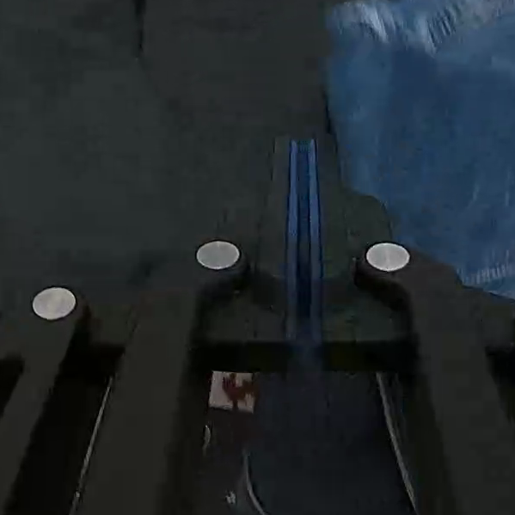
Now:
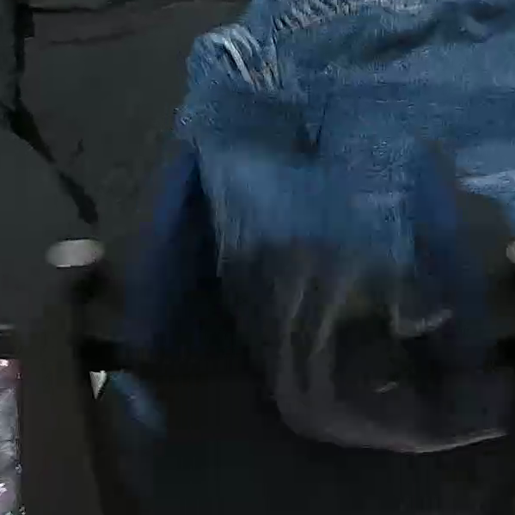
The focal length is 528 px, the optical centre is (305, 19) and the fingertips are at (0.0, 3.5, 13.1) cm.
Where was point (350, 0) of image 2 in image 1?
out of view
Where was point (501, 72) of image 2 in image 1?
out of view
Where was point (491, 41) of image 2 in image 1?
out of view
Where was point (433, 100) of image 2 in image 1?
out of view
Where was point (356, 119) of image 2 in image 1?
[506, 112]
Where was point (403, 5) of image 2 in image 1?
out of view
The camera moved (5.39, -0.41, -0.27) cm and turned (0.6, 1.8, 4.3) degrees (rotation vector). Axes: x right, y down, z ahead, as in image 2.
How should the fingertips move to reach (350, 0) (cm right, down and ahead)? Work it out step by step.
Same point in image 1: out of view, so can't triangulate
Depth by eye ≈ 20.3 cm
Right of the camera = (x - centre x) × depth / focal length = (350 - 305) × 20.3 / 528 = 1.7 cm
Down from the camera = (y - centre y) × depth / focal length = (0 - 19) × 20.3 / 528 = -0.7 cm
From the fingertips = (right, down, depth) - fingertips = (1.7, -0.7, 20.3) - (0.0, 3.5, 13.1) = (1.7, -4.2, 7.2) cm
Between the fingers? no
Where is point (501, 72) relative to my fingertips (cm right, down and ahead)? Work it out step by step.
Same point in image 1: out of view, so can't triangulate
Depth by eye ≈ 20.8 cm
Right of the camera ≈ 8.2 cm
Down from the camera ≈ 2.2 cm
From the fingertips = (right, down, depth) - fingertips = (8.2, 2.2, 20.8) - (0.0, 3.5, 13.1) = (8.2, -1.3, 7.7) cm
Between the fingers? no
